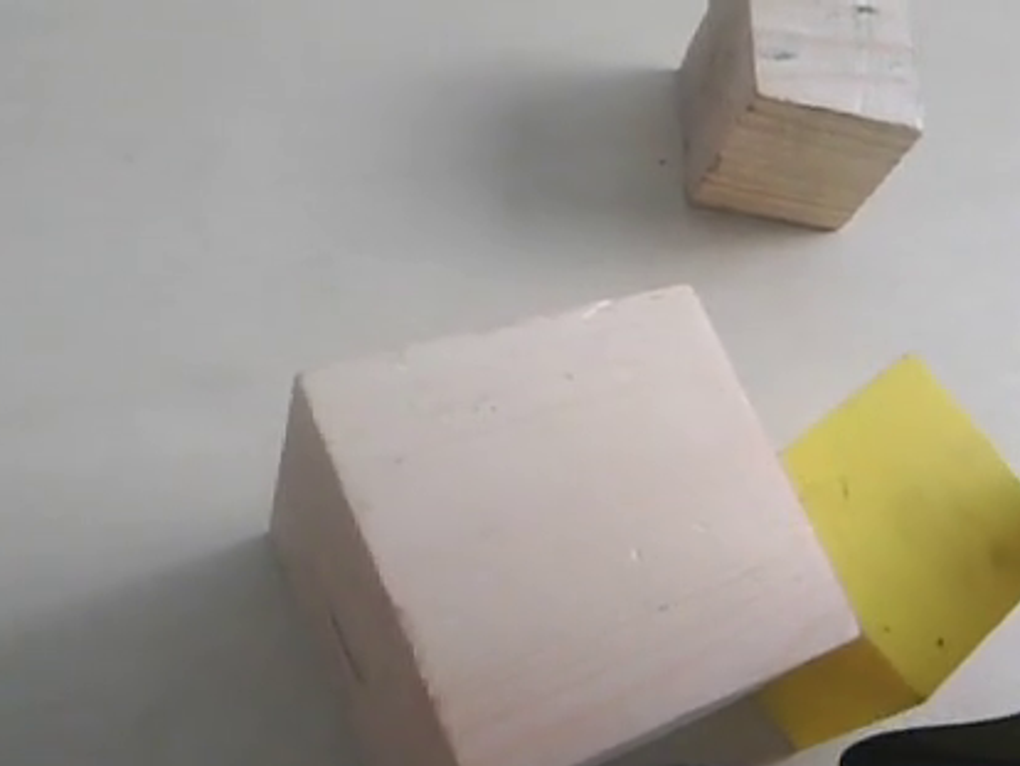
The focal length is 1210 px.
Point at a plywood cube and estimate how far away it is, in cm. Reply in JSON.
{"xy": [550, 548], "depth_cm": 21.0}
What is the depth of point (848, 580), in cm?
25.4
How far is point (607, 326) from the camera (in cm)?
23.0
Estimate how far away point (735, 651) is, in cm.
21.7
